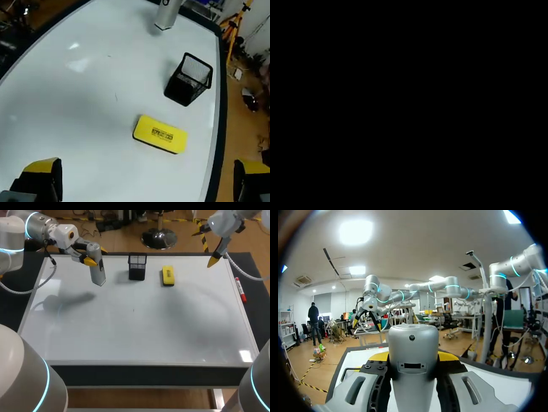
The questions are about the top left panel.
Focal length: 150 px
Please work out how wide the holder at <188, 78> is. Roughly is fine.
About 8 cm.
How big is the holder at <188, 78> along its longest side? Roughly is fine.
12 cm end to end.
